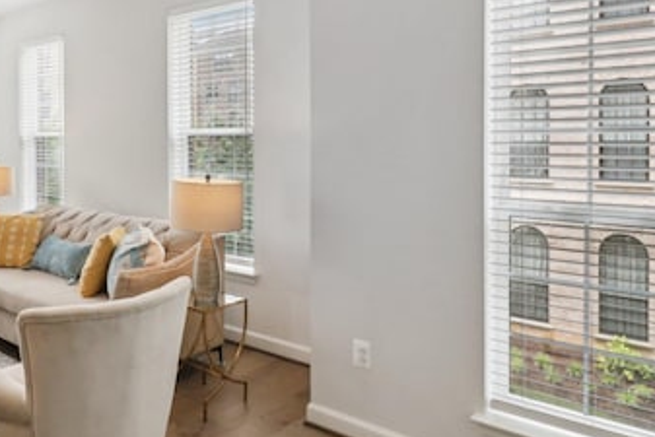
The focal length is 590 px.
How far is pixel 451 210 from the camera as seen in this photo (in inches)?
101

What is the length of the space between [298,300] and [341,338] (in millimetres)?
953

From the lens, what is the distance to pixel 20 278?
378cm

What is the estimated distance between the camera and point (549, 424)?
253 centimetres

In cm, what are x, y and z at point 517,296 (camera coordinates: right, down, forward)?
(72, 29, 256)

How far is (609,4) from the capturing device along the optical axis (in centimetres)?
224

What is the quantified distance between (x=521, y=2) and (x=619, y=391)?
1.47 meters

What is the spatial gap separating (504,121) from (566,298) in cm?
70

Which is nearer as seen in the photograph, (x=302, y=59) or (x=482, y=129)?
(x=482, y=129)

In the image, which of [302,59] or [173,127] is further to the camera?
[173,127]

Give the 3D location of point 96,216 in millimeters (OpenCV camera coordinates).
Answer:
(-1737, -9, 4239)

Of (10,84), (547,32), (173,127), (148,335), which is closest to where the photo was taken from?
(148,335)

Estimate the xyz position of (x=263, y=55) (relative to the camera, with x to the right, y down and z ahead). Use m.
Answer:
(-0.42, -1.07, 3.76)

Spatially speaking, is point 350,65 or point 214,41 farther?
point 214,41

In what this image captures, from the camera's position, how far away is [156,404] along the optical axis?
2.06m

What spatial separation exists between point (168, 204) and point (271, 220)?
97 centimetres

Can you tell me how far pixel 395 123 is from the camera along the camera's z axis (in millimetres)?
2646

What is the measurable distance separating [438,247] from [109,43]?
3.37 m

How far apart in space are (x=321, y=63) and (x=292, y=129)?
0.95m

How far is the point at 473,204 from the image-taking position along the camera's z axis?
2.51 m

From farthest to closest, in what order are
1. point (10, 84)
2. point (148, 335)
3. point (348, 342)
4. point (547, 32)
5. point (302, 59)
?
point (10, 84) → point (302, 59) → point (348, 342) → point (547, 32) → point (148, 335)

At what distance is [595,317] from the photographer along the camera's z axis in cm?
243

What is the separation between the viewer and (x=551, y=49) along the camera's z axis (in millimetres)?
2342
